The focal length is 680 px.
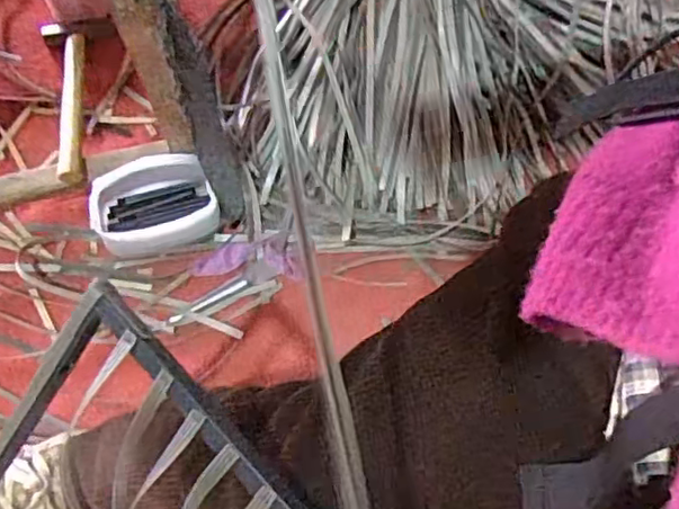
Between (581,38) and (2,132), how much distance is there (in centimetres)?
74.8

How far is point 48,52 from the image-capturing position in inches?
36.75

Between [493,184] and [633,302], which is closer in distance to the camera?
[633,302]

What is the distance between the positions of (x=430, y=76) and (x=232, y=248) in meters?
0.321

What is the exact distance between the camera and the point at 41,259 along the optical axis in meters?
0.817

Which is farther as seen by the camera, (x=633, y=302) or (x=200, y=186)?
(x=200, y=186)

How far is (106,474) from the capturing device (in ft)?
1.837

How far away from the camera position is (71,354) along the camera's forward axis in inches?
16.62

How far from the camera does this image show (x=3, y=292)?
804 millimetres

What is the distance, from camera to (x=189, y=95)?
0.671 meters

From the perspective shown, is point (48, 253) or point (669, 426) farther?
point (48, 253)

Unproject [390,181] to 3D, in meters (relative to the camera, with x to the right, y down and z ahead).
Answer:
(0.061, -0.088, 0.827)

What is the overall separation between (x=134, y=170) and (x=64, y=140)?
0.092 m

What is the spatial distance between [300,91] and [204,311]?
0.947 ft

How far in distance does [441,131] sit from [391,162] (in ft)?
0.247

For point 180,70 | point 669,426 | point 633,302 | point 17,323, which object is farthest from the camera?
point 17,323

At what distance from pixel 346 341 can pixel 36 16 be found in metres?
0.631

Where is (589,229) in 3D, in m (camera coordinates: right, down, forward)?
(0.123, -0.012, 0.335)

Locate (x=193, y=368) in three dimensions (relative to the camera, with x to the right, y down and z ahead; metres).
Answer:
(-0.165, 0.129, 0.768)

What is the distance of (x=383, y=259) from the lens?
81.5 cm

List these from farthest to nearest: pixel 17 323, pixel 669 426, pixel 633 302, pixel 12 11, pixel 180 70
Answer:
pixel 12 11
pixel 17 323
pixel 180 70
pixel 633 302
pixel 669 426

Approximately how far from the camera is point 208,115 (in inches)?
27.93

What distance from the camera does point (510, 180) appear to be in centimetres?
82.2
